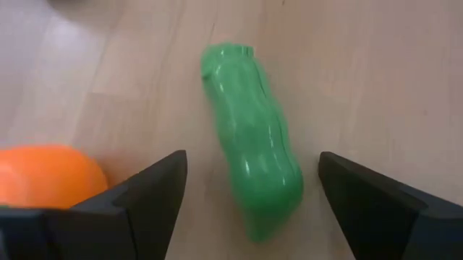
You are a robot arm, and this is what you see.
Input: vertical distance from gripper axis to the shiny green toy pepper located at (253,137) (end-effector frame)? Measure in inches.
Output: Up by 0.8 in
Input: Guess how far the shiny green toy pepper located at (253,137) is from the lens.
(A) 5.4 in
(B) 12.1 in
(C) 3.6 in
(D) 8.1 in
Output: C
